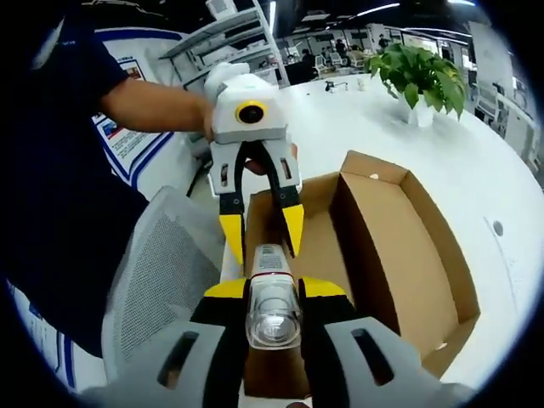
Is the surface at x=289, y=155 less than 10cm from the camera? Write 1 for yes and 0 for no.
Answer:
0
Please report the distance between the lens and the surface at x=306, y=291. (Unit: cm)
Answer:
Its depth is about 8.7cm.
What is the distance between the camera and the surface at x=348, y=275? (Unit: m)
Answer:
Approximately 0.236m.
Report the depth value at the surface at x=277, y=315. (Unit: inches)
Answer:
I'd estimate 2.7in.
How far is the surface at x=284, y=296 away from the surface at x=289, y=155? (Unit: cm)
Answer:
Best guess: 14.3cm.
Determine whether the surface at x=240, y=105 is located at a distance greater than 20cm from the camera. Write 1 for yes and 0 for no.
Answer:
0
